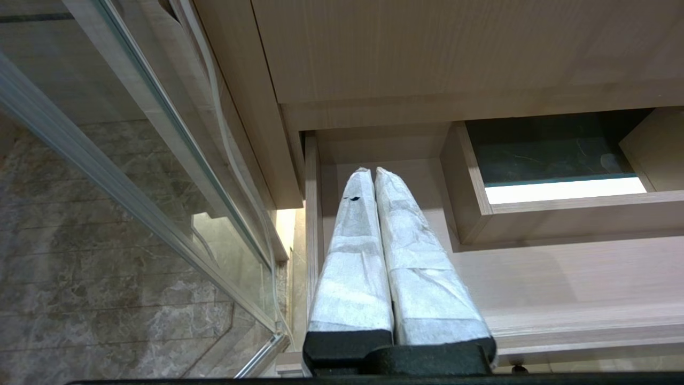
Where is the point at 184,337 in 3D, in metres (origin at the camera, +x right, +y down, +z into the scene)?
(-0.331, 0.291, 0.725)

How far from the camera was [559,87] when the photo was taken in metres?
0.48

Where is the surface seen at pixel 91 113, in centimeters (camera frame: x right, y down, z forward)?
(-18.1, -6.2, 24.7)

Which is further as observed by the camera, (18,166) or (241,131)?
(18,166)

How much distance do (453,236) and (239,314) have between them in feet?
1.57

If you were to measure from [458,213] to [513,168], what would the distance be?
22.3 cm

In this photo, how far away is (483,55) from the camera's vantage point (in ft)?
1.39

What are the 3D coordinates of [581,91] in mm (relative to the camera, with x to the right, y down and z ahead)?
(343, -155, 491)

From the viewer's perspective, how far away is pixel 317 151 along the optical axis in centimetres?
57.3

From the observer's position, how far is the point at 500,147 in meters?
0.75

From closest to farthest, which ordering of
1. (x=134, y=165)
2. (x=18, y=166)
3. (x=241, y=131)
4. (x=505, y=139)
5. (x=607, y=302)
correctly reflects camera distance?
(x=134, y=165), (x=241, y=131), (x=607, y=302), (x=505, y=139), (x=18, y=166)

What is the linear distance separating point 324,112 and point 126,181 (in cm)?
28.6

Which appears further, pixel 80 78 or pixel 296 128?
pixel 296 128

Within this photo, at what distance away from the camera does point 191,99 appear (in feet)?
1.26

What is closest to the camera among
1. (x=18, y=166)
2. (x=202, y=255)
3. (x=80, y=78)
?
(x=80, y=78)

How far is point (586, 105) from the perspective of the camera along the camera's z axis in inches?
20.38

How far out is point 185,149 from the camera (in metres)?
0.39

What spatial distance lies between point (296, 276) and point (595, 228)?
0.59 metres

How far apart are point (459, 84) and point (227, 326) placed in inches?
25.44

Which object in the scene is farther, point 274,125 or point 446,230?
point 446,230

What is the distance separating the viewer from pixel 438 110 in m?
0.51

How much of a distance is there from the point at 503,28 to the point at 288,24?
0.801ft

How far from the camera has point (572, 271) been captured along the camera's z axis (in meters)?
0.57
